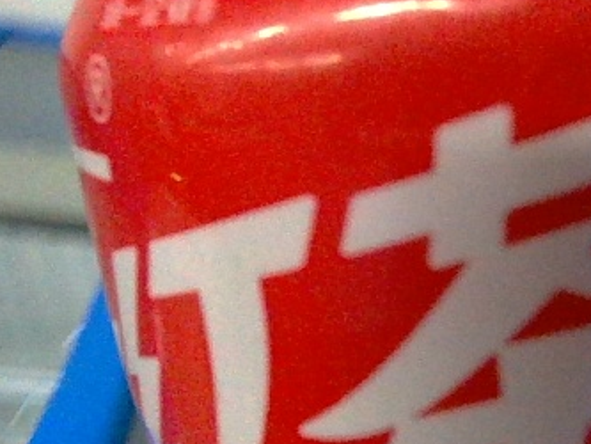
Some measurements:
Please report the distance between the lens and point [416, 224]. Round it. Around 6 cm
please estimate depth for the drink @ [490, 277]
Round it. Around 6 cm
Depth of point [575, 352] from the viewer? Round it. Around 6 cm
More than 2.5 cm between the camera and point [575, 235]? Yep
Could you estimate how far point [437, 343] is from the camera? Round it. Around 6 cm
